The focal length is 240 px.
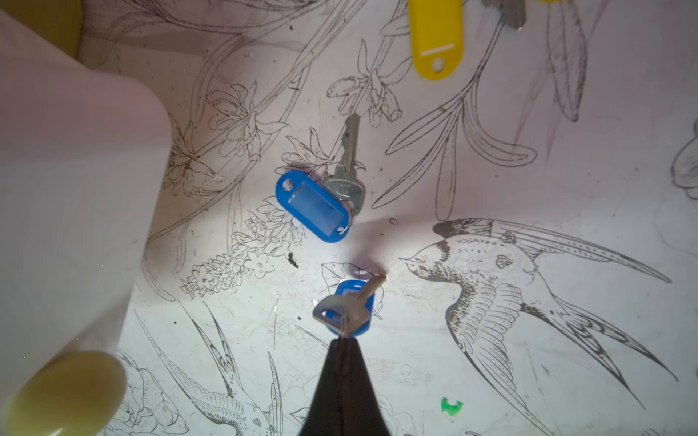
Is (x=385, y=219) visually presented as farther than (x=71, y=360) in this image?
Yes

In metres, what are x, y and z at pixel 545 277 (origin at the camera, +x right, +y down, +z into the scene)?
(0.108, 0.032, 0.131)

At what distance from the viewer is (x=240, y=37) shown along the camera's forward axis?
13.6cm

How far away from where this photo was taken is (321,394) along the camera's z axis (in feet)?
0.22

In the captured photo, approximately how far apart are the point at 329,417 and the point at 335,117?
121mm

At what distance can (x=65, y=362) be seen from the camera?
85 millimetres

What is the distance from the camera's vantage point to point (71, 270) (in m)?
0.07

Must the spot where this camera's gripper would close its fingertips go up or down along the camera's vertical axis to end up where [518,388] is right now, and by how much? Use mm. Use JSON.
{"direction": "down", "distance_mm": 50}

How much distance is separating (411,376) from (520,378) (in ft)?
0.21

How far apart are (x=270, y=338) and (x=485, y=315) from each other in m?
0.15

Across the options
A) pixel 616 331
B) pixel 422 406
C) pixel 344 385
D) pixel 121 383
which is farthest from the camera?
pixel 422 406

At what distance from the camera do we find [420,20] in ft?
0.36

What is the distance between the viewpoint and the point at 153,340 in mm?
221

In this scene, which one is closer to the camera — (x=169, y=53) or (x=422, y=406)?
(x=169, y=53)

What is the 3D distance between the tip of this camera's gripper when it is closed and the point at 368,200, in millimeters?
76

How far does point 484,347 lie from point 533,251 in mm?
62

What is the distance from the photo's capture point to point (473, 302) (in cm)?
14.4

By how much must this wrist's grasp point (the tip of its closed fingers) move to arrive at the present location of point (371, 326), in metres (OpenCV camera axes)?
(0.018, 0.019, 0.068)

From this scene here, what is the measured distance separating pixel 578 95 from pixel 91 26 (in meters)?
0.28

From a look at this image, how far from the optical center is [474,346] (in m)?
0.15

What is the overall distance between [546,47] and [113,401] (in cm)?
21.8

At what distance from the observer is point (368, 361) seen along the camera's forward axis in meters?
0.17

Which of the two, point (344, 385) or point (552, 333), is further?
point (552, 333)

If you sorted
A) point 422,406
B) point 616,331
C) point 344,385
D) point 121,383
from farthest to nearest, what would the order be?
point 422,406
point 616,331
point 121,383
point 344,385

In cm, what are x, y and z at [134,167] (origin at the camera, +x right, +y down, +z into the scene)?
(-6.5, -1.3, 7.6)

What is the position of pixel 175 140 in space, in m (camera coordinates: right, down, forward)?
(-0.111, -0.046, 0.162)

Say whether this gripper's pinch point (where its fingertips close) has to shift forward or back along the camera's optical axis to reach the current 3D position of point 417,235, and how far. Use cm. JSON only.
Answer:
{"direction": "forward", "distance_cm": 4.5}
